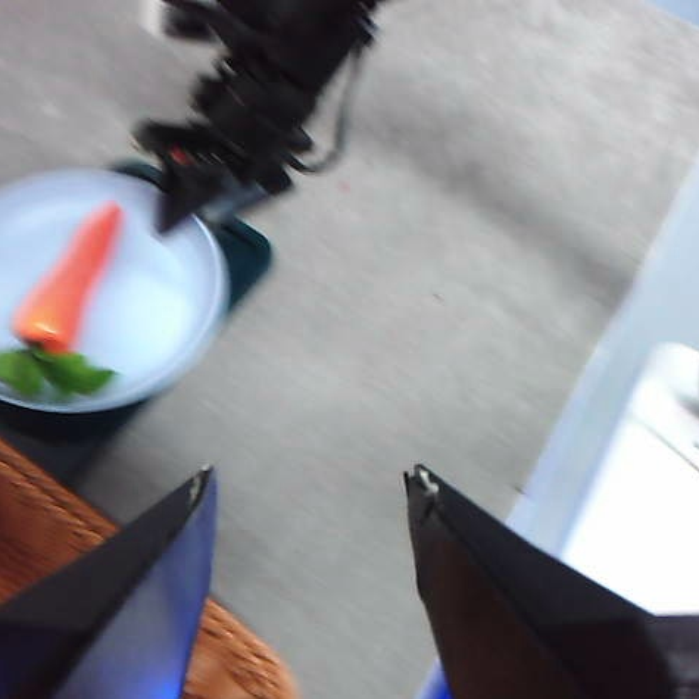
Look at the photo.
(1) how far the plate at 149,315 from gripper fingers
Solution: 38.9cm
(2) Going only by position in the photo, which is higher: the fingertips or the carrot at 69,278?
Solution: the carrot at 69,278
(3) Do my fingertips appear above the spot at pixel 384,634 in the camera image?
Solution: yes
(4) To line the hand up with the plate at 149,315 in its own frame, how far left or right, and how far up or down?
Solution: left: 12.3cm, down: 7.6cm
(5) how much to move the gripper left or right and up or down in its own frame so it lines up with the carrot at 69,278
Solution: left: 17.7cm, down: 4.7cm
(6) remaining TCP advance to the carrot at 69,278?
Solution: 35.9cm
